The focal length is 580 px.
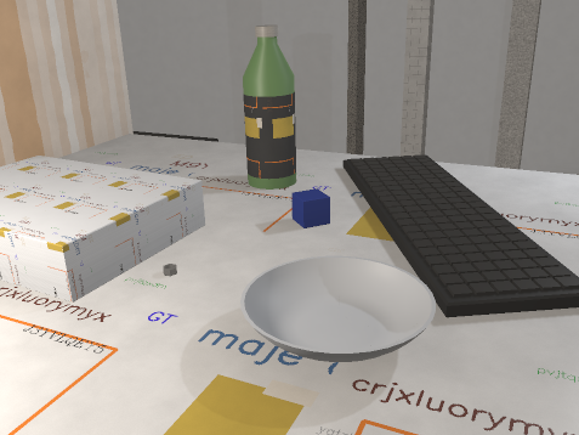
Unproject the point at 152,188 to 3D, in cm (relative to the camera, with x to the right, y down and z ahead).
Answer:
(-15.0, -3.1, 62.9)

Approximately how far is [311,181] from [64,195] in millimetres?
340

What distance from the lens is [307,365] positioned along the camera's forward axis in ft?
1.375

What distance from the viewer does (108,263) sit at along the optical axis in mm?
543

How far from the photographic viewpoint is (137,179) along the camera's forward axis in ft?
2.176

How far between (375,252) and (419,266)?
0.069 metres

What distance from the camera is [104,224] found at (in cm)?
53.5

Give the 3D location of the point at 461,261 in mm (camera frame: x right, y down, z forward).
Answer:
(158, 41, 532)

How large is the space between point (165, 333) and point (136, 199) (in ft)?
0.606

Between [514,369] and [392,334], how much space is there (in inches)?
3.46

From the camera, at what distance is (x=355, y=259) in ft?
1.680

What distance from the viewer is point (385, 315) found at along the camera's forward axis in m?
0.471

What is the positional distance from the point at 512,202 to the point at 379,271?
0.304m

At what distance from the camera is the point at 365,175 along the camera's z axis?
2.566 feet

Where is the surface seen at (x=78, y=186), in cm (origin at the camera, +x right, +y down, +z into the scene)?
(-23.7, -3.5, 64.3)

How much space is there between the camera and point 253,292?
1.536ft

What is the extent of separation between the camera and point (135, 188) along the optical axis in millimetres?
630

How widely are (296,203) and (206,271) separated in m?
0.152
